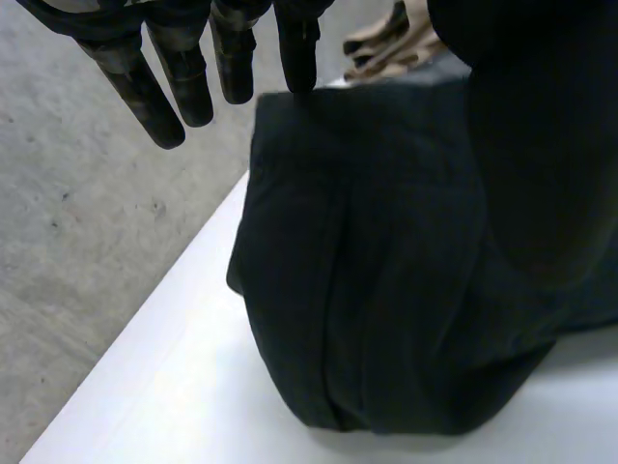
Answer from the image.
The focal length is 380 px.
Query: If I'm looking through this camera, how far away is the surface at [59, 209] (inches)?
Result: It's roughly 19.0 in from the lens.
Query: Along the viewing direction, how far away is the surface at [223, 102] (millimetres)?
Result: It's 701 mm away.
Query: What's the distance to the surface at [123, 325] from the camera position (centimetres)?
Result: It's 51.4 cm away.
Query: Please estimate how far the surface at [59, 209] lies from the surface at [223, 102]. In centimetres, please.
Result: The distance is about 34.5 cm.
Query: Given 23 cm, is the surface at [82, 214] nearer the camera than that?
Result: no
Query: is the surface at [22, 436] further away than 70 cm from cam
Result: no
